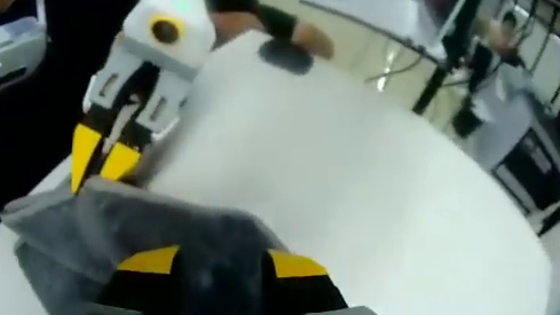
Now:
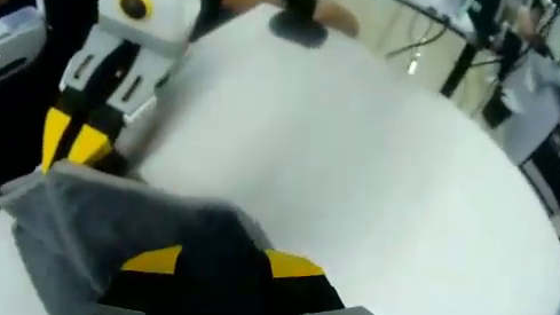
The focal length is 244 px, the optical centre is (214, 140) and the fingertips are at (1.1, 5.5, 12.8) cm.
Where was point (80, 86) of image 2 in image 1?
[107, 104]
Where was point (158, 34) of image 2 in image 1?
[184, 59]
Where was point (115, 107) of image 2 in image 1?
[143, 125]
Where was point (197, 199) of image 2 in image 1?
[217, 209]
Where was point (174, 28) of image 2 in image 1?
[200, 53]
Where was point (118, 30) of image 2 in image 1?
[143, 52]
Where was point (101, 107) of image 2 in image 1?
[130, 125]
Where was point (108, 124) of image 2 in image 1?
[137, 141]
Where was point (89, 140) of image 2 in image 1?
[123, 157]
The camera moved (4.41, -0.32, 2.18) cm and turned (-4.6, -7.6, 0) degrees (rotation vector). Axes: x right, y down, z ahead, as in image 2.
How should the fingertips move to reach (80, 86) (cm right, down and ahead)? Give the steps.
Match in image 1: (107, 104)
Lens distortion: too large to triangulate
Depth by eye ≈ 16.5 cm
Right of the camera ≈ -10.4 cm
Down from the camera ≈ -4.2 cm
Offset = (right, down, depth) - fingertips = (-10.4, -4.2, 16.5) - (1.1, 5.5, 12.8) = (-11.5, -9.7, 3.7) cm
Is that point where the fingertips would close? no
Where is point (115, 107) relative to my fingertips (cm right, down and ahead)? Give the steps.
Match in image 1: (143, 125)
Lens distortion: too large to triangulate
Depth by eye ≈ 17.0 cm
Right of the camera ≈ -7.5 cm
Down from the camera ≈ -2.5 cm
Offset = (right, down, depth) - fingertips = (-7.5, -2.5, 17.0) - (1.1, 5.5, 12.8) = (-8.6, -8.0, 4.2) cm
Is that point where the fingertips would close? no
